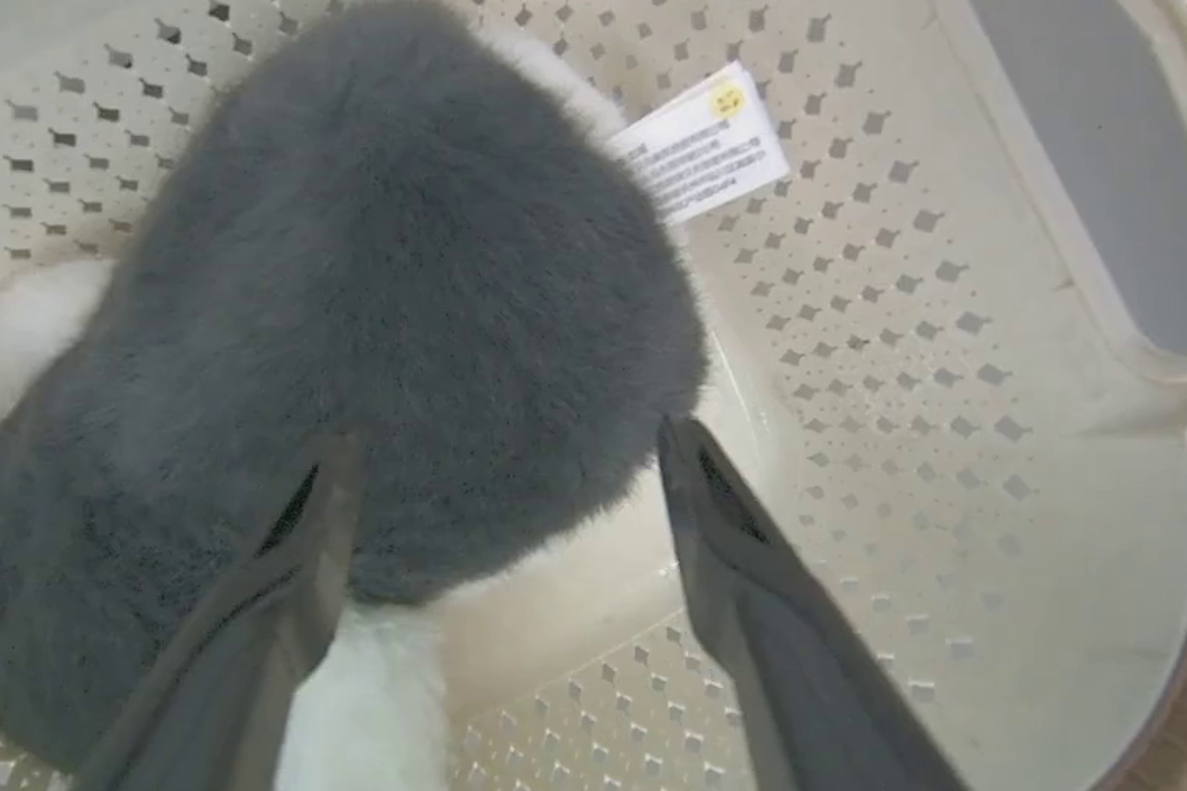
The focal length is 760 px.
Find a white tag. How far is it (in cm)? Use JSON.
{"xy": [701, 141], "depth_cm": 18.4}
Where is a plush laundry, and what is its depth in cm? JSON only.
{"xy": [389, 281], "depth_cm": 16.2}
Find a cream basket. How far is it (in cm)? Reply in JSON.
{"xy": [1073, 362], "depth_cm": 15.6}
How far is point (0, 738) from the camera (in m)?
0.193
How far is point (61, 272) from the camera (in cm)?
23.7
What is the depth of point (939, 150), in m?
0.171
